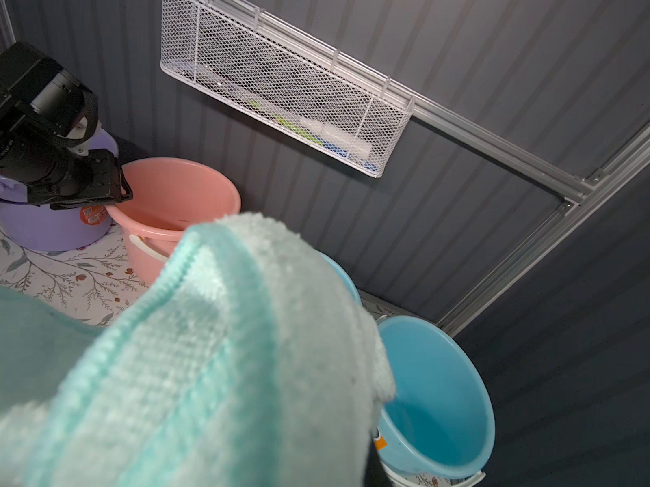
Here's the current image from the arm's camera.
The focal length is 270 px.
Depth of pixel (468,46) from the viewer? Reply in plain English.
It's about 17.2 inches away.
Which of these is closer to the viewer: pixel (186,413) or pixel (577,162)? Reply in plain English.
It looks like pixel (186,413) is nearer.
the depth at pixel (426,272)? Reply in plain English.
About 27.7 inches.
If I'm looking through this camera, how far away is pixel (136,358)? Reply in plain English.
It's 2.1 inches away.
From pixel (577,162), how far is pixel (136,358)? Reply in plain English.
I'd say 27.4 inches.
What's the length of the vector from pixel (418,388) to pixel (426,272)? Reply in plain English.
Close to 10.6 inches.
